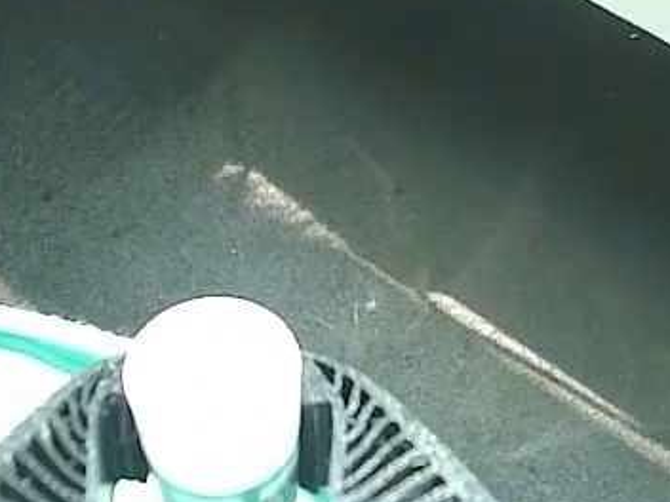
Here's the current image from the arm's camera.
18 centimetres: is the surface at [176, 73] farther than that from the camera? yes
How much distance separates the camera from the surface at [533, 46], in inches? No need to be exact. 17 inches
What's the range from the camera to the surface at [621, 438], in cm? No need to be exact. 34 centimetres
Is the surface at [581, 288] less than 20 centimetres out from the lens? no
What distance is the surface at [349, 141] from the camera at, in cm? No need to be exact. 39 centimetres
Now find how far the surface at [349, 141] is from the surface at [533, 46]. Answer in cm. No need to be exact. 10 centimetres
